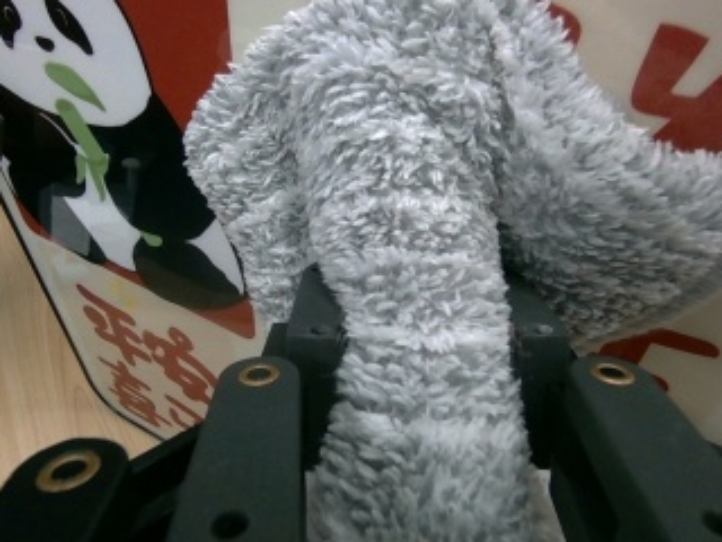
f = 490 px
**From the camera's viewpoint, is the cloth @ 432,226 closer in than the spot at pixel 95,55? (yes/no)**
yes

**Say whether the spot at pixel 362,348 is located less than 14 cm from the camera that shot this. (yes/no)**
yes

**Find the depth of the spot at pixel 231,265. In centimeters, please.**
about 18.0 cm

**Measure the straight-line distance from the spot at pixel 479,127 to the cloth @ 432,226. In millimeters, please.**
about 19 mm

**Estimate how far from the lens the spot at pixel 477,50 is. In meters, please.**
about 0.080 m

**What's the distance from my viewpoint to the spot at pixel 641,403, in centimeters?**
about 6.6 cm

